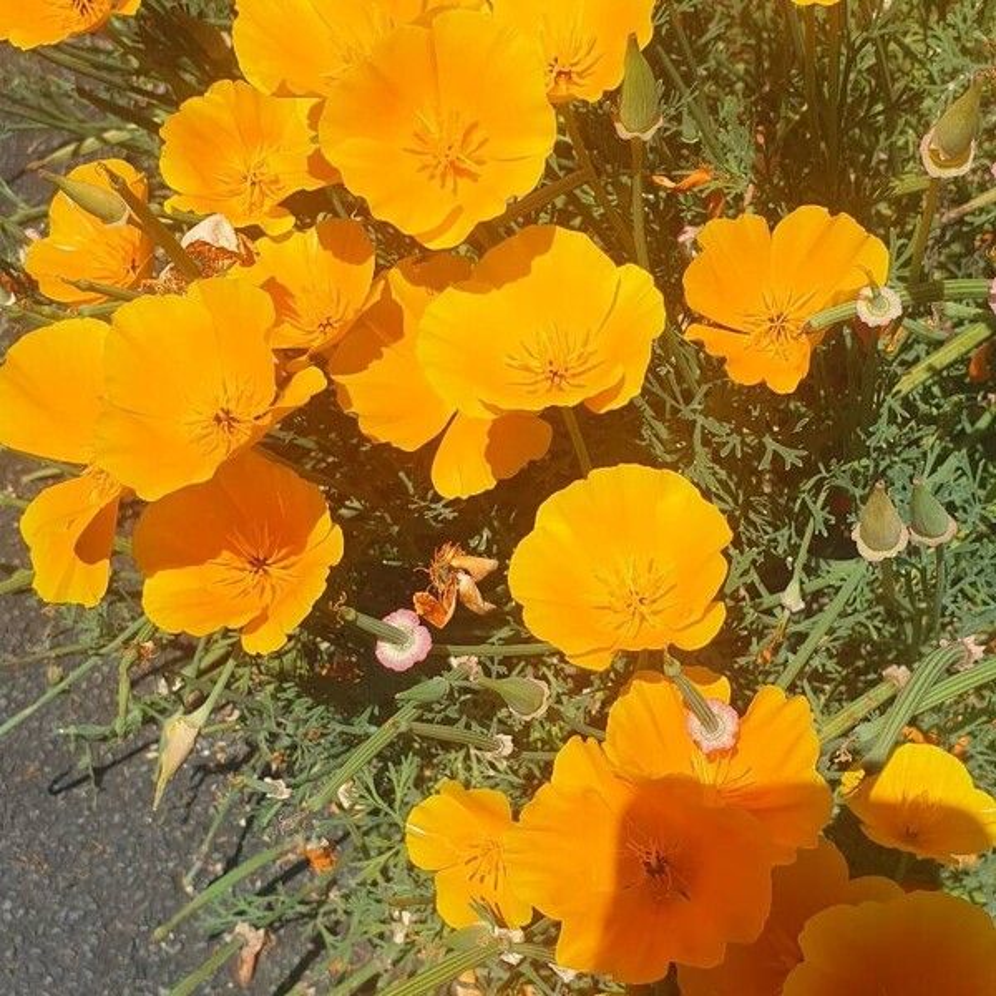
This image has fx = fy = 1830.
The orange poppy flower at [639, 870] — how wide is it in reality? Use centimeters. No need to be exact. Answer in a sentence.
The orange poppy flower at [639, 870] measures 6cm across.

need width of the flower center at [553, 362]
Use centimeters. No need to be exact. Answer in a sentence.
To fit around the flower center at [553, 362], the fingers should spread 2cm.

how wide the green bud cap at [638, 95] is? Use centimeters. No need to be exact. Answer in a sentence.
To fit around the green bud cap at [638, 95], the fingers should spread 1cm.

